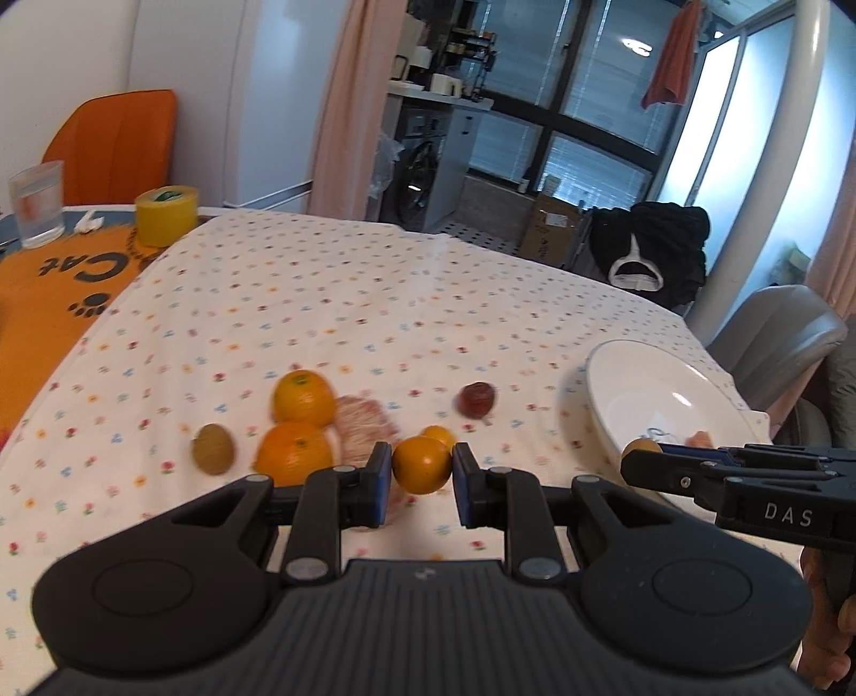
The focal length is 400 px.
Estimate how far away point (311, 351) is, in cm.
28.9
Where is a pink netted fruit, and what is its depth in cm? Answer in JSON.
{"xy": [363, 426], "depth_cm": 23.1}
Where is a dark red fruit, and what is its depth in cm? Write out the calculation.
Pixel: (476, 399)
Edges: (464, 417), (487, 383)
Span in the image = sqrt((487 - 464)^2 + (417 - 383)^2) = 41 px
Physical span ≈ 3.0 cm
Distance from the camera = focal length * physical span / span in the image = 400 * 3.0 / 41 = 29.3 cm
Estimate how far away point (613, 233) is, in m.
1.116
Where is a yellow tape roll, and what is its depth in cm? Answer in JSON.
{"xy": [164, 214], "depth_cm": 34.7}
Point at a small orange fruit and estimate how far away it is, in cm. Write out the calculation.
Pixel: (422, 470)
Edges: (420, 495), (424, 434)
Span in the image = sqrt((424 - 420)^2 + (495 - 434)^2) = 61 px
Physical span ≈ 2.3 cm
Distance from the camera = focal length * physical span / span in the image = 400 * 2.3 / 61 = 15.1 cm
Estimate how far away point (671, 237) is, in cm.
103.9
